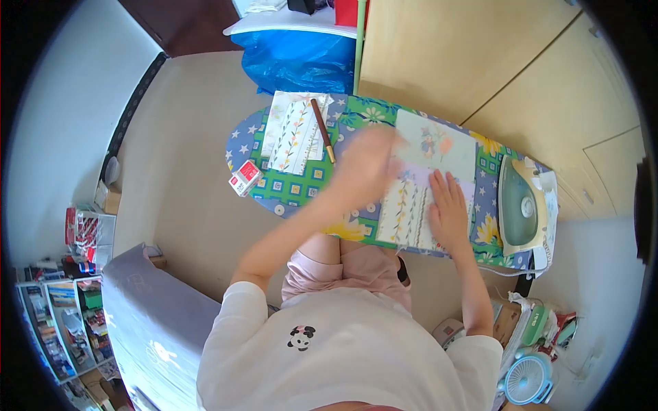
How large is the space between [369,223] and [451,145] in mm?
253

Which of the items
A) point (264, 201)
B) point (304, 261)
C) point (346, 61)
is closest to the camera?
point (264, 201)

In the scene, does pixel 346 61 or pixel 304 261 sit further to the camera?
pixel 346 61

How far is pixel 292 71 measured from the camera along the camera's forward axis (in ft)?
2.09

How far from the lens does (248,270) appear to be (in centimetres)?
32.7

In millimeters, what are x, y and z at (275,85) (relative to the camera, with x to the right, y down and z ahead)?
(-222, -521, 746)

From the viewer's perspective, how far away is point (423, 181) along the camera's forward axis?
0.39m

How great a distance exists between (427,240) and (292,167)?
29.4 centimetres

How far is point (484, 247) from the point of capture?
14.54 inches

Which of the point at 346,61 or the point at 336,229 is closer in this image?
the point at 336,229

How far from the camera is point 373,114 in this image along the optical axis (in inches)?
15.38

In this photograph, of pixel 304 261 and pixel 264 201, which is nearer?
pixel 264 201

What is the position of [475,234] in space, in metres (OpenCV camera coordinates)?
(0.320, 0.054, 0.378)

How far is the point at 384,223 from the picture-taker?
379mm

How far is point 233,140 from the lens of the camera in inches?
15.40

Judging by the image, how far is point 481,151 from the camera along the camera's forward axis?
38.3 centimetres

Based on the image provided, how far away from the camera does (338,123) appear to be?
391mm

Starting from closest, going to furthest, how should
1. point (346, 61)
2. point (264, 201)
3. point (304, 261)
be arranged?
point (264, 201)
point (304, 261)
point (346, 61)

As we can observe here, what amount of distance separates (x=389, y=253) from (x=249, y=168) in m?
0.56

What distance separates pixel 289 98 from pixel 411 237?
14.58 inches

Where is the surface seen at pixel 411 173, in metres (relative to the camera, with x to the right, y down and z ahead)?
(0.161, -0.072, 0.387)

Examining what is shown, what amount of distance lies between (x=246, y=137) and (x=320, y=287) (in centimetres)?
38.9

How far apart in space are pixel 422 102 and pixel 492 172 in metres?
0.24
